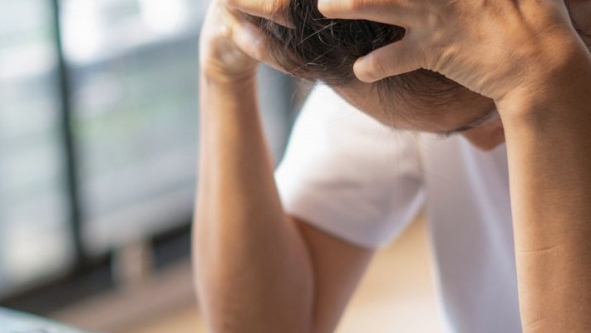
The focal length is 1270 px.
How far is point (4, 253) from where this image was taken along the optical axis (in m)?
2.48

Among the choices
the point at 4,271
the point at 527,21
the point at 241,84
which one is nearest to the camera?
the point at 527,21

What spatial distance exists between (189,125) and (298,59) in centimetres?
205

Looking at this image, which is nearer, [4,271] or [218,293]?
[218,293]

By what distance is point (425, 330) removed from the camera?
2.63 m

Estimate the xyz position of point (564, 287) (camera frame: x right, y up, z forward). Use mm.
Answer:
(164, -74, 776)

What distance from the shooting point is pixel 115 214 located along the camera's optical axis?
2.71 meters

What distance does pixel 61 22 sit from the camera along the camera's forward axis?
249cm

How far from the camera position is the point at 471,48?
766 mm

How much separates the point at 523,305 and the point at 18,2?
1796 millimetres

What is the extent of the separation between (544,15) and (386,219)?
15.5 inches

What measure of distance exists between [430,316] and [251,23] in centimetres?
192

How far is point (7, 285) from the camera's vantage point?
250 cm

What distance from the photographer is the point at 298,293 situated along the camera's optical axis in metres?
1.10

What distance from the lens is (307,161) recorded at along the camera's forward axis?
1.13 meters

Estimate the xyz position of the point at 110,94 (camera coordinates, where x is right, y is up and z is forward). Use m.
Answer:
(-0.39, 0.15, 2.65)

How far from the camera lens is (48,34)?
248cm

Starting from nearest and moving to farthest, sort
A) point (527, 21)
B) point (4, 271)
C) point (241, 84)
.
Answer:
point (527, 21), point (241, 84), point (4, 271)

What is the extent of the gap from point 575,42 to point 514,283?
1.13 ft

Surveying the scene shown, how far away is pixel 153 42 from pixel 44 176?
0.40 metres

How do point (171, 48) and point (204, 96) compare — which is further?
point (171, 48)

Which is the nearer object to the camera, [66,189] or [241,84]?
[241,84]

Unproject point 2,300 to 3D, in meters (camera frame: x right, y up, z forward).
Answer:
(-0.57, -0.26, 2.49)
